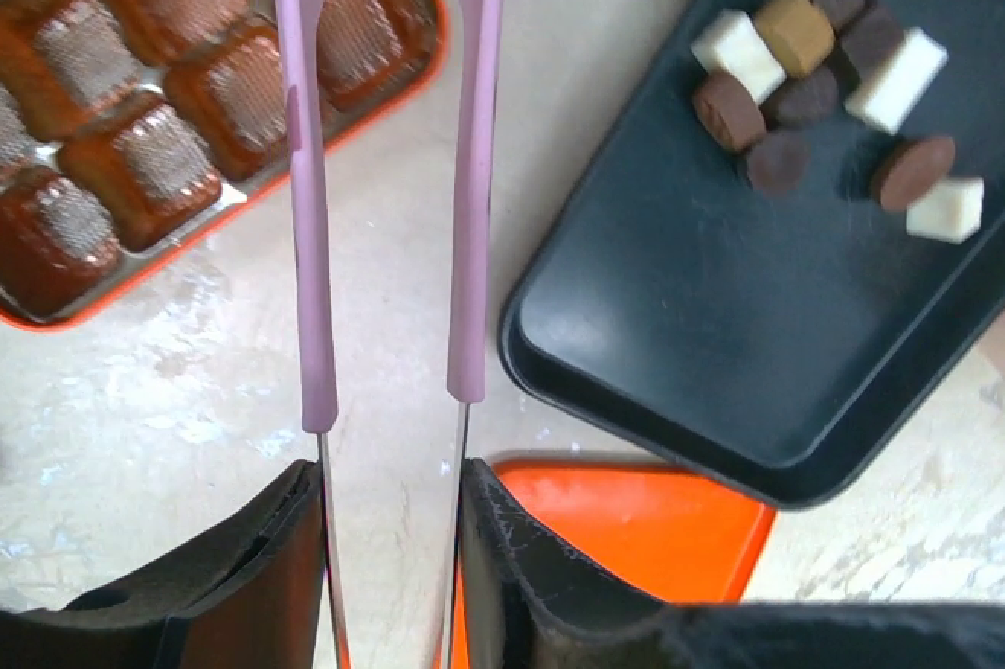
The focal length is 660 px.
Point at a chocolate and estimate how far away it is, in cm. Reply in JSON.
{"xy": [918, 165], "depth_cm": 29.7}
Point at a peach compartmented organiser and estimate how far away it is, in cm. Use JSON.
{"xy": [52, 119], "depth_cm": 21.9}
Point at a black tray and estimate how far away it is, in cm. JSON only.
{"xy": [743, 325], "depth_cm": 33.9}
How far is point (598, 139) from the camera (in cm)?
28.8
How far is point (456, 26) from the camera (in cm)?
25.8
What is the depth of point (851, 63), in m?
0.277
